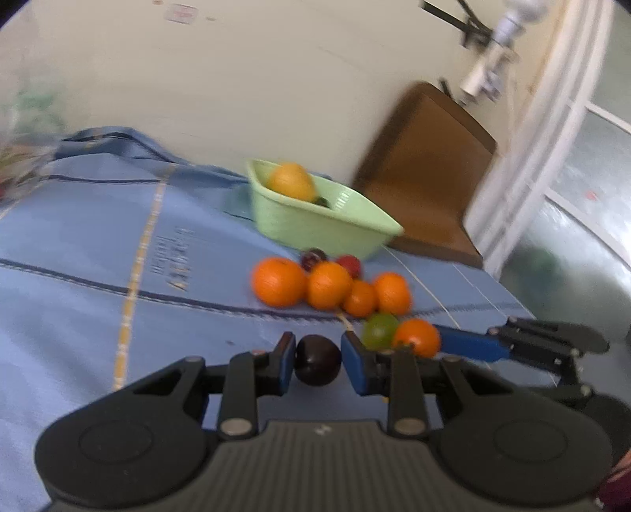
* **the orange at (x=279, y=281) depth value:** 0.199 m
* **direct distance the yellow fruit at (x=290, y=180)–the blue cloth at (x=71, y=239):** 0.260 m
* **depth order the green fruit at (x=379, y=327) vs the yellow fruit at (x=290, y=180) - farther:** the yellow fruit
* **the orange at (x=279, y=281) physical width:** 0.040 m
